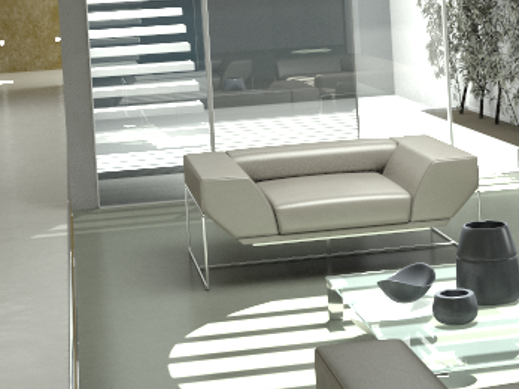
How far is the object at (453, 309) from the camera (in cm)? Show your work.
Opposite edges: (432, 307), (478, 307)
Physical size ≈ 17.8 cm
Apparent size = 478 − 432 = 46 px
Focal length ≈ 1320 px
Depth = focal length × physical size ÷ apparent size = 1320 × 17.8 ÷ 46 = 510.8 cm
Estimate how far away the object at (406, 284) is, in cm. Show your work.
Opposite edges: (386, 295), (433, 268)
Physical size ≈ 22.6 cm
Apparent size = √((433 − 386)² + (295 − 268)²) = 54 px
Depth = focal length × physical size ÷ apparent size = 1320 × 22.6 ÷ 54 = 552.4 cm
